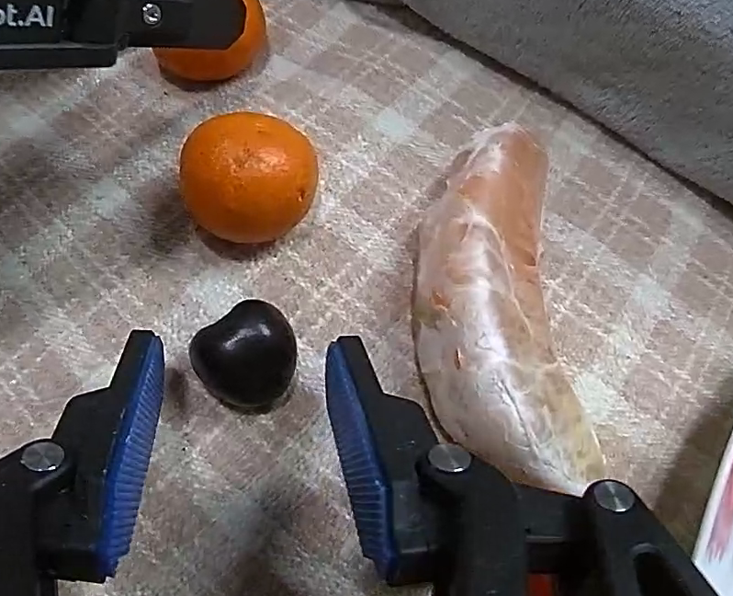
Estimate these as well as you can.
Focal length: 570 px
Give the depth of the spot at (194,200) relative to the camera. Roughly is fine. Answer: about 5 inches
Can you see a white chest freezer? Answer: no
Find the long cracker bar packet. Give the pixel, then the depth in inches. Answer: This image doesn't seem to have a long cracker bar packet in it.
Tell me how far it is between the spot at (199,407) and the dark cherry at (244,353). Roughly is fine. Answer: about 1 inch
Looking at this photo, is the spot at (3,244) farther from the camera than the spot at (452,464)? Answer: yes
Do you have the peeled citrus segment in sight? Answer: yes
